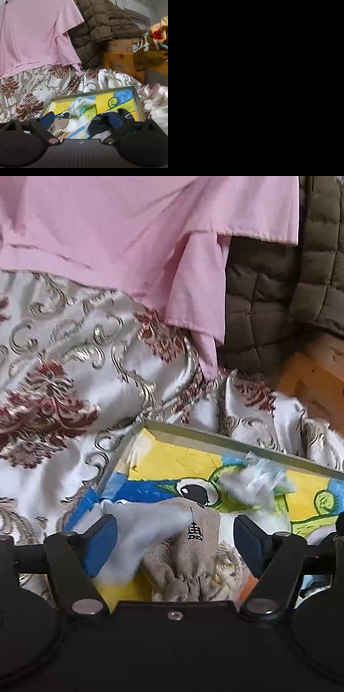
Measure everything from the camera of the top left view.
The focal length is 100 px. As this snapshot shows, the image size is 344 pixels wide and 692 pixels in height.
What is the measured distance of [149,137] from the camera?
0.048m

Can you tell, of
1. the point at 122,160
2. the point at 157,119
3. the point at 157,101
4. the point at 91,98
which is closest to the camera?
the point at 122,160

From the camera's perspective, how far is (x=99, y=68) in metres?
0.631

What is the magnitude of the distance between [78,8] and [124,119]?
76.0 centimetres

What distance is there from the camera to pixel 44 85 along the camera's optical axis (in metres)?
0.511

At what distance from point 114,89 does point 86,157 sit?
1.030 feet

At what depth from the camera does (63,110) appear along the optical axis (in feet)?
1.230

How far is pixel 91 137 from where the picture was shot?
17.3 cm

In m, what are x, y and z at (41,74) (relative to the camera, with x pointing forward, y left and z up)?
(0.540, 0.260, 0.061)

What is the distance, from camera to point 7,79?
53.6 centimetres

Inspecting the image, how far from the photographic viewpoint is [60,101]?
0.416m

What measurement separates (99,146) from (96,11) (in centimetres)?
65.7

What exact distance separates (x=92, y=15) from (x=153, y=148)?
66.7 cm

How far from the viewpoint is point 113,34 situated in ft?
1.769

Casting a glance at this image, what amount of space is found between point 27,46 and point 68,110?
786 mm

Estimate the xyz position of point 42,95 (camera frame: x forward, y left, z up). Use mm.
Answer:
(472, 219, -60)

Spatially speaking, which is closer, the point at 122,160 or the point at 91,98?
the point at 122,160

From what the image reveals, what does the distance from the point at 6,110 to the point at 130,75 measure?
656 mm

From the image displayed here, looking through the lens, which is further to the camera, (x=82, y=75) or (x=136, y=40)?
(x=82, y=75)

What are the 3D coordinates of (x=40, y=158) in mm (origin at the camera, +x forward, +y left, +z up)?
(35, 23, -39)

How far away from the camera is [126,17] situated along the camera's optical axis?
59.9cm

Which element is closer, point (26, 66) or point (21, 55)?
point (26, 66)

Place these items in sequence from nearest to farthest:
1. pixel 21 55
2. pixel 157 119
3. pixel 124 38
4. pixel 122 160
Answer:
pixel 122 160, pixel 157 119, pixel 124 38, pixel 21 55
